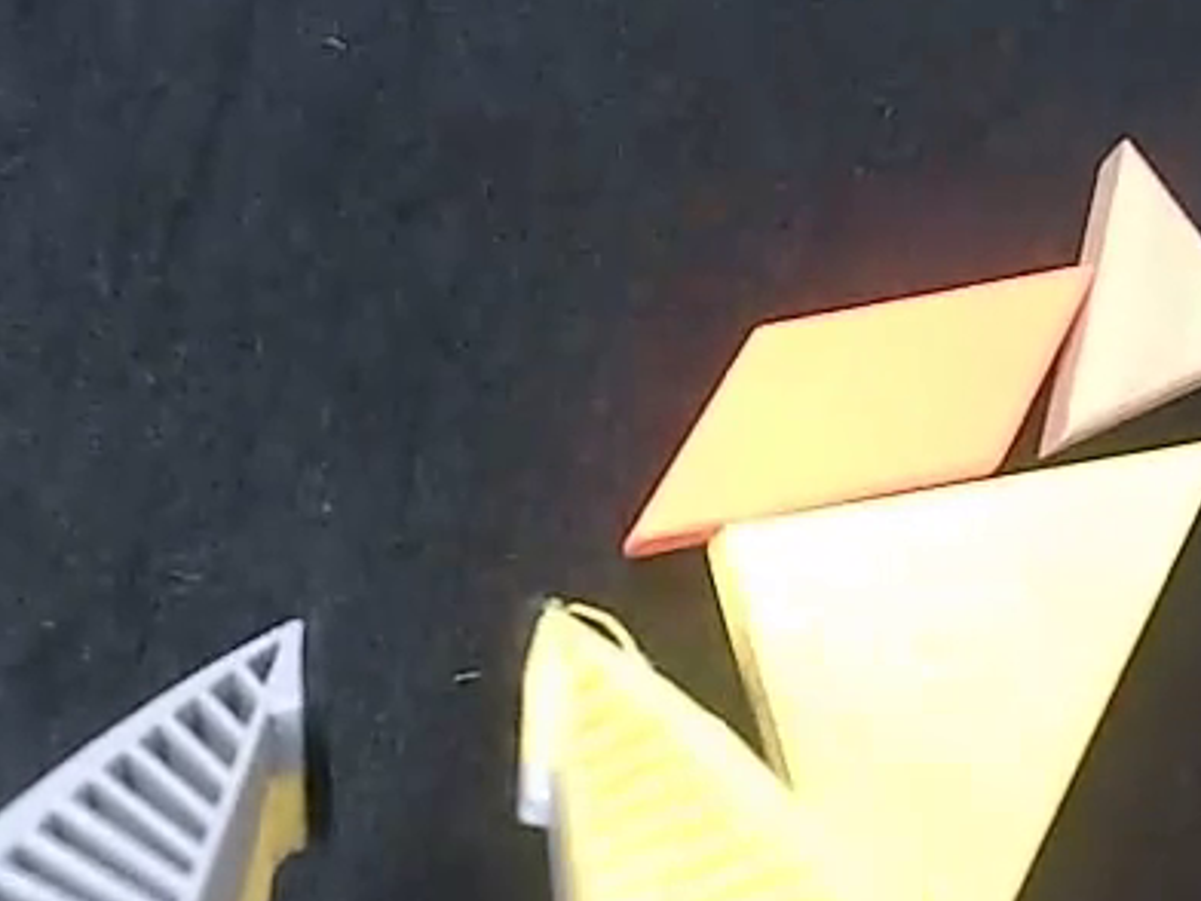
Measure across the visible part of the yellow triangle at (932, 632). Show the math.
Real size ≈ 4.9 cm
Edges: (724, 534), (1100, 712)
Apparent size = √((1100 − 724)² + (712 − 534)²) = 416 px
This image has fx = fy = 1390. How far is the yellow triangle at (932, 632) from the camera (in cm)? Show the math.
Depth = focal length × real size / apparent size = 1390 × 4.9 / 416 = 16.4 cm
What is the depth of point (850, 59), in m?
0.205
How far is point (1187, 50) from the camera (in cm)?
20.7
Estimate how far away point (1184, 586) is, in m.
0.177
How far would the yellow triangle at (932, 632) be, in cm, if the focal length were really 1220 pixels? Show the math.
Depth = focal length × real size / apparent size = 1220 × 4.9 / 416 = 14.4 cm
